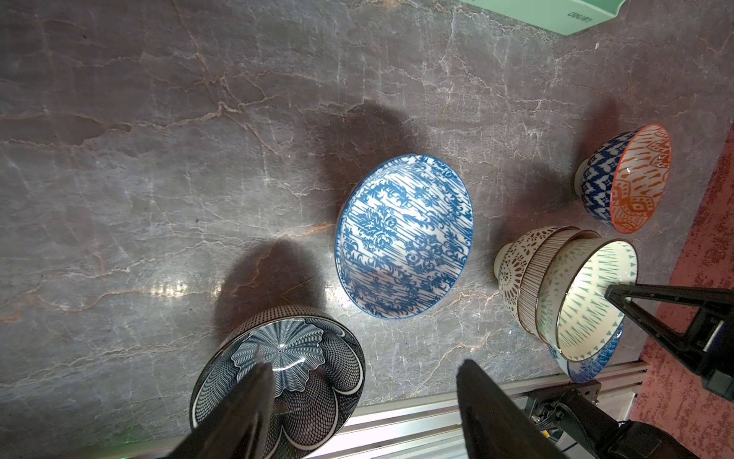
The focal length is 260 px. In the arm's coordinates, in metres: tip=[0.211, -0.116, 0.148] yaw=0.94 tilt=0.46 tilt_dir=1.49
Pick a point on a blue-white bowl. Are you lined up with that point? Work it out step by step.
Blue-white bowl: pixel (406, 222)
Where the gripper would land: (300, 254)
Gap right in the image ≈ 0.095 m
Gap up in the image ≈ 0.020 m
Image right, in the arm's axes = (cos(yaw), sin(yaw)) = (cos(0.94), sin(0.94)) = (0.590, 0.808)
Image up, in the arm's axes = (-sin(yaw), cos(yaw)) = (-0.808, 0.590)
Move = gap right × image right + gap up × image up = 0.095 × (0.590, 0.808) + 0.020 × (-0.808, 0.590) = (0.040, 0.089) m
Goal = tip + move = (0.211, -0.116) + (0.040, 0.089) = (0.251, -0.027) m
Distance to move = √(0.040² + 0.089²) = 0.098 m
Lined up (within 0.02 m)? 0.098 ≥ 0.02, so no
